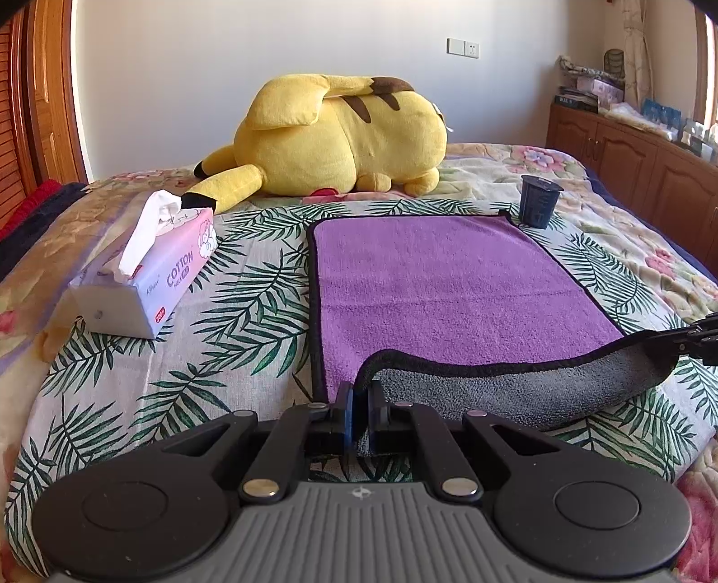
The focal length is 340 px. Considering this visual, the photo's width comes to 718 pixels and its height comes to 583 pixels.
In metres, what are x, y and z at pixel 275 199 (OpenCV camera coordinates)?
(-0.130, -0.145, 0.501)

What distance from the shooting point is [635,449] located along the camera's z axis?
0.145 m

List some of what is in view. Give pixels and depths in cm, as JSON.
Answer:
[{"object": "yellow plush toy", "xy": [342, 134], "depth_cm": 50.9}, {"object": "leaf-print cloth", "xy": [233, 324], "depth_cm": 25.0}, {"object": "dark blue cup", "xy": [538, 202], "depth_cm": 41.1}, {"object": "grey underside", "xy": [518, 396], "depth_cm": 17.3}, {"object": "purple towel", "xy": [450, 287], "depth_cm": 29.1}, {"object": "tissue pack", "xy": [147, 274], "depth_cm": 21.8}]

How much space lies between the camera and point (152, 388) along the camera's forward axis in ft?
0.631

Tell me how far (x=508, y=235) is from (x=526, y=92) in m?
1.541

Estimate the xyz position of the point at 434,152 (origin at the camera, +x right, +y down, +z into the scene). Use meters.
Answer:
(0.132, -0.246, 0.549)

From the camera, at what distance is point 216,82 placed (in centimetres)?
116.5

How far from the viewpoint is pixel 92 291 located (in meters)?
0.206

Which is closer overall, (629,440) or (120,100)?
(629,440)

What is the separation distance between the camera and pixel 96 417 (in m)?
0.165

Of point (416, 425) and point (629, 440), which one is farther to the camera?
point (629, 440)

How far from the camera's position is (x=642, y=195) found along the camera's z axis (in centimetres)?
97.1

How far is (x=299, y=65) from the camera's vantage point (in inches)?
47.21

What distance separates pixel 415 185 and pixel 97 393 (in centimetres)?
56.3

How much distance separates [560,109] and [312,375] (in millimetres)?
1885

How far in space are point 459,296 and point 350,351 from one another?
0.114 meters

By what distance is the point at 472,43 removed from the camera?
47.72 inches

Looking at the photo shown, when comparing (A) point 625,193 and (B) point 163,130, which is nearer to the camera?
(A) point 625,193
